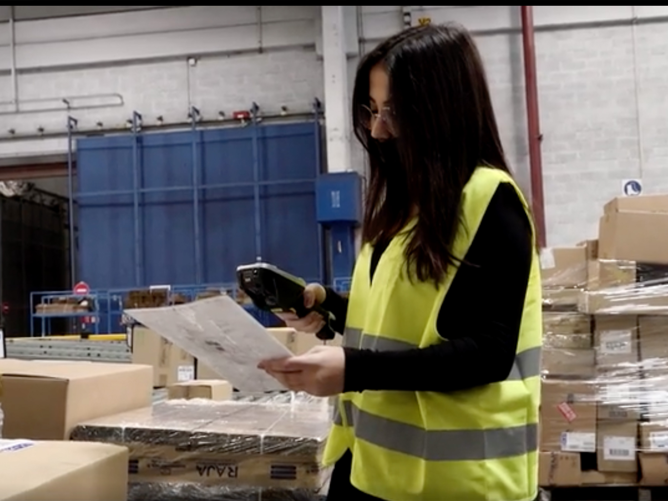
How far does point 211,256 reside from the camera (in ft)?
20.7

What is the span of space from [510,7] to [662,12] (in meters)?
1.17

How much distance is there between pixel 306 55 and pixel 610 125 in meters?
2.64

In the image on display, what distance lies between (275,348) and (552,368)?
2509 millimetres

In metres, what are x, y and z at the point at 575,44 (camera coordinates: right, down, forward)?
(1.98, -1.69, 5.86)

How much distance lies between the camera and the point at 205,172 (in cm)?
637

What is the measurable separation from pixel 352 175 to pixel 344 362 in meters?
4.65

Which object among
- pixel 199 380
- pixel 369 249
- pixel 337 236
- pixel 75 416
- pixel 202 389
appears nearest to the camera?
pixel 369 249

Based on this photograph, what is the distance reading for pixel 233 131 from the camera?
20.7ft

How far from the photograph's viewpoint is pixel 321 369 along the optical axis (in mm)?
908

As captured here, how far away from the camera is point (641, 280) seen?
120 inches

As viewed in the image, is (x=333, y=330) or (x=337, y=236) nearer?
(x=333, y=330)

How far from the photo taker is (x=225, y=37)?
21.0ft

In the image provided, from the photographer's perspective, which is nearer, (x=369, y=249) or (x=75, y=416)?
(x=369, y=249)

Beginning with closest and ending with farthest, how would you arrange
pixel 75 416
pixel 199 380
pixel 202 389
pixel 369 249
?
1. pixel 369 249
2. pixel 75 416
3. pixel 202 389
4. pixel 199 380

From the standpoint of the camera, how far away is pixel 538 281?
3.31 ft

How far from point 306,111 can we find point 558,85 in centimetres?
213

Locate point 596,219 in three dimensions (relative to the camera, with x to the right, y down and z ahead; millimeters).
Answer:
(2084, -244, 5680)

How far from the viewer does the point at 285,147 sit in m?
6.25

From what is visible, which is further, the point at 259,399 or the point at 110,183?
the point at 110,183

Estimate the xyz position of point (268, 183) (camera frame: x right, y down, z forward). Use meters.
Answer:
(-0.57, -0.58, 6.20)

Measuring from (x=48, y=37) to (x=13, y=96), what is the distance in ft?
2.12

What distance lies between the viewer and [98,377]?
74.9 inches
